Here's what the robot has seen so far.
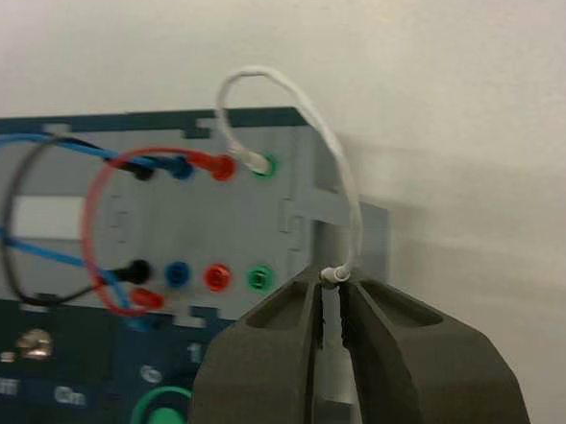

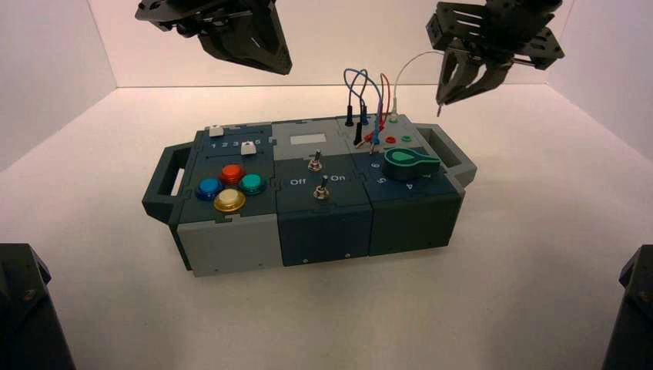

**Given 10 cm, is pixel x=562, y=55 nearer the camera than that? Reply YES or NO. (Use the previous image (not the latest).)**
NO

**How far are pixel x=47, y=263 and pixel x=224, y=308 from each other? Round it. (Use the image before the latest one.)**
11 cm

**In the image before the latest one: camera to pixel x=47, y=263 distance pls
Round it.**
24 cm

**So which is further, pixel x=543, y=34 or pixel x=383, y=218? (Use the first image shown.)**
pixel x=543, y=34

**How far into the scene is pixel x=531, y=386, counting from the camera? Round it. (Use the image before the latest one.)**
25 cm

